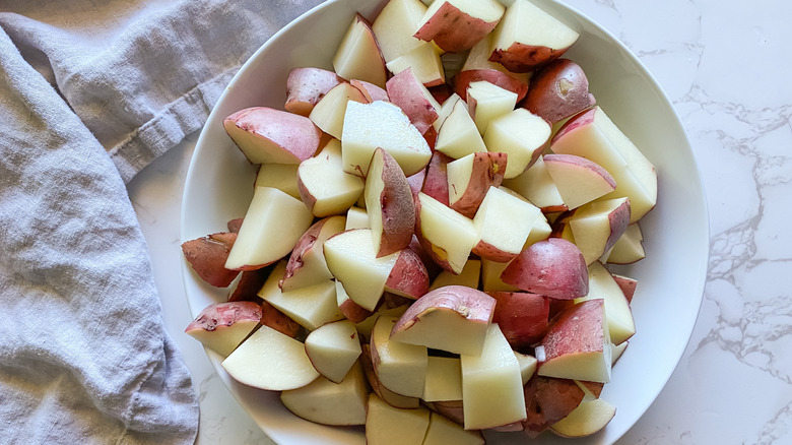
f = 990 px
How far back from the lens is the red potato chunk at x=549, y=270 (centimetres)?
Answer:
43.5 cm
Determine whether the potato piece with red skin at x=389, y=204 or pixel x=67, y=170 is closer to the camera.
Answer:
the potato piece with red skin at x=389, y=204
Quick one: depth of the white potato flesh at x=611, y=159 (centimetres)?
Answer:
46.3 cm
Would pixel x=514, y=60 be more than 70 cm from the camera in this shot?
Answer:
no
